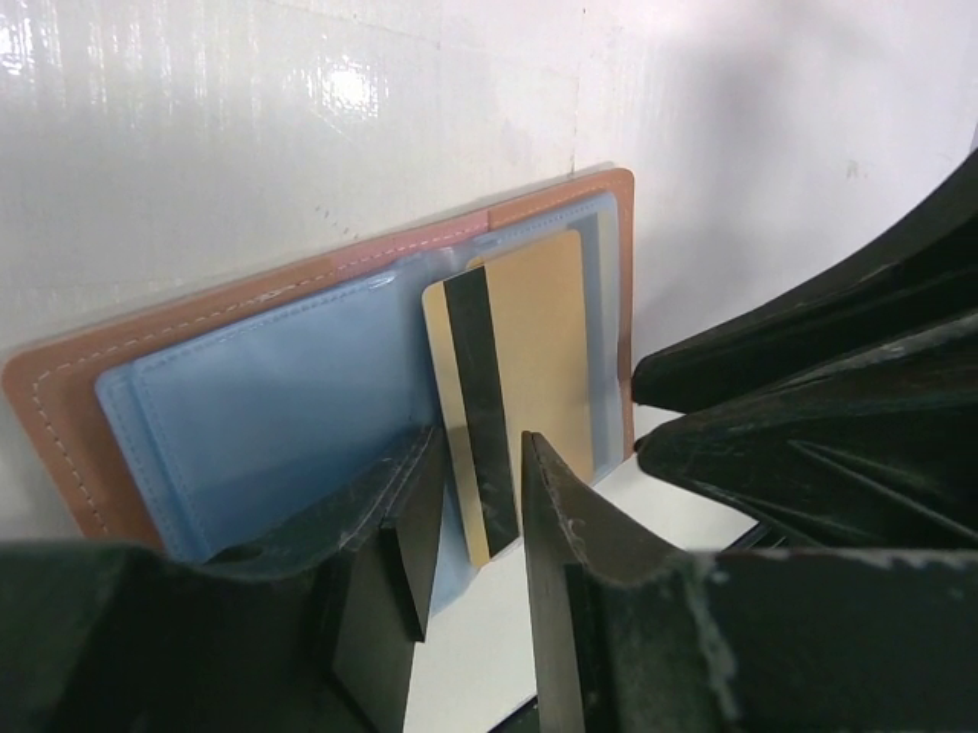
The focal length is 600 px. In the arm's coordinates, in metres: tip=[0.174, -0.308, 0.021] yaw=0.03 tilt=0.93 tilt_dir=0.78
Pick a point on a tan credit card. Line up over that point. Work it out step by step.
Tan credit card: pixel (508, 332)
Going straight down, the gripper lands at: (453, 426)
Error right in the image ~ 0.019 m
Error up in the image ~ 0.022 m
Image right, in the arm's axes = (cos(yaw), sin(yaw)) = (cos(0.03), sin(0.03)) = (1.000, 0.030)
Image up, in the arm's axes = (-sin(yaw), cos(yaw)) = (-0.030, 1.000)
Move = error right * image right + error up * image up = 0.019 * (1.000, 0.030) + 0.022 * (-0.030, 1.000) = (0.018, 0.023) m
Goal = tip + move = (0.174, -0.308) + (0.018, 0.023) = (0.192, -0.285) m
Length of the move = sqrt(0.018**2 + 0.023**2) = 0.029 m
Lined up already (within 0.02 m)? 0.029 >= 0.02, so no
